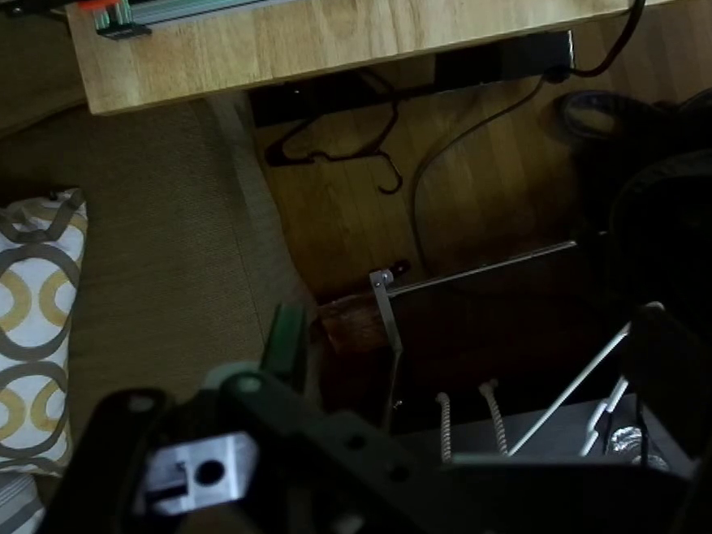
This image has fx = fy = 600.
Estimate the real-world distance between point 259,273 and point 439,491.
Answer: Looks like 93.4 cm.
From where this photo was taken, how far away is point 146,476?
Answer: Approximately 9.1 cm.
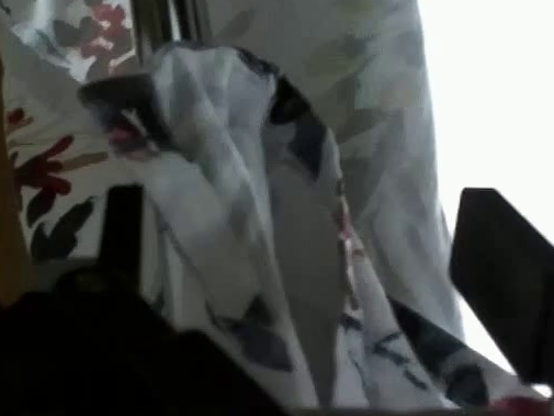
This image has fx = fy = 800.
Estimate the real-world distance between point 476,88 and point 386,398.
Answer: Looks like 111.7 cm.
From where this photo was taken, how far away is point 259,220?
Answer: Approximately 17.8 cm.
